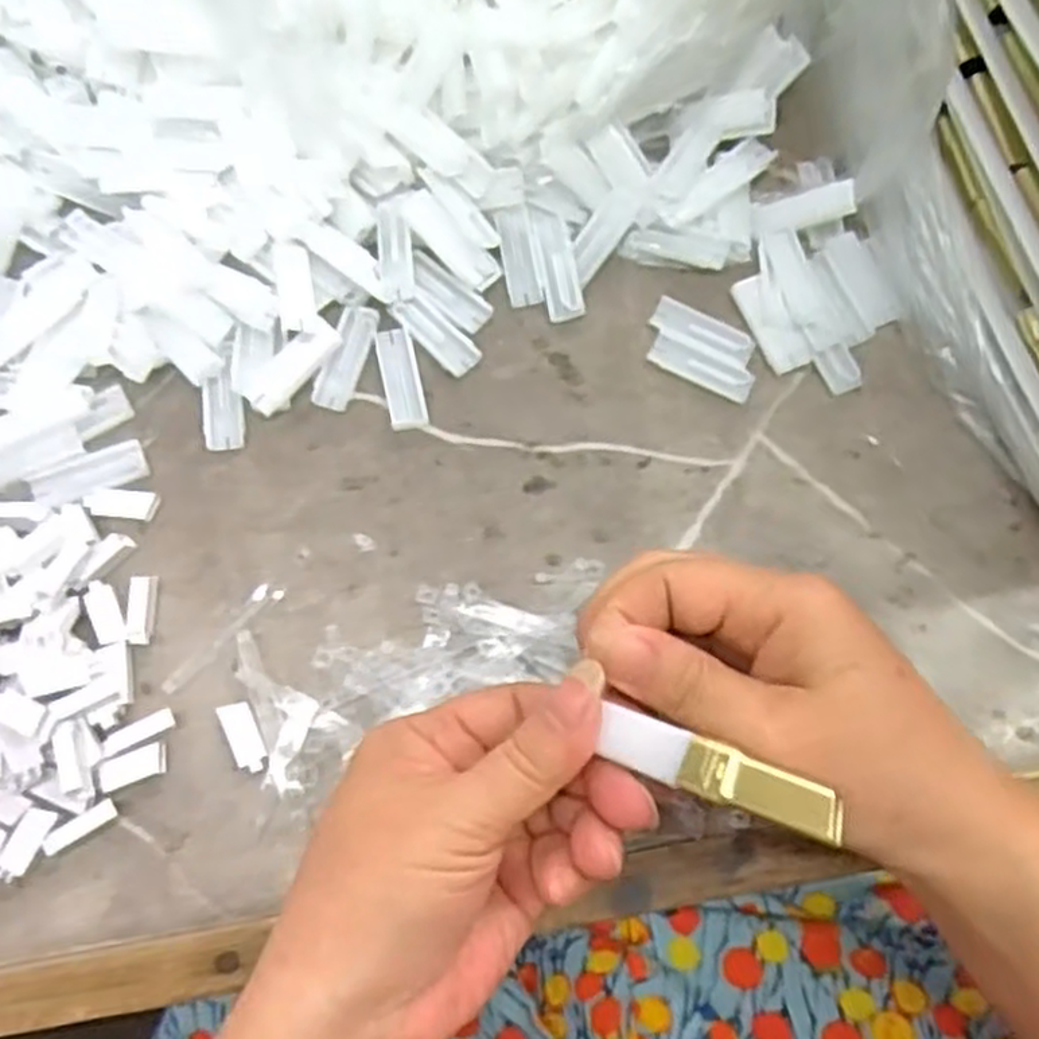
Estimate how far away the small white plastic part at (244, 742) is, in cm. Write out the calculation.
Edge pixels: (231, 703), (256, 773)
Actual span ≈ 2.6 cm
Span in the image = √((256 - 231)² + (773 - 703)²) = 74 px
Focal length ≈ 960 px
Depth = focal length × actual span / span in the image = 960 × 2.6 / 74 = 33.7 cm
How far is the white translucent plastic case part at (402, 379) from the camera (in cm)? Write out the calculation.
Edge pixels: (391, 329), (411, 429)
Actual span ≈ 3.9 cm
Span in the image = √((411 - 391)² + (429 - 329)²) = 102 px
Depth = focal length × actual span / span in the image = 960 × 3.9 / 102 = 36.7 cm
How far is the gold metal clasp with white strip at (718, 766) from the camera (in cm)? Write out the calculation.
Edge pixels: (600, 727), (843, 825)
Actual span ≈ 6.6 cm
Span in the image = √((843 - 600)² + (825 - 727)²) = 262 px
Depth = focal length × actual span / span in the image = 960 × 6.6 / 262 = 24.2 cm
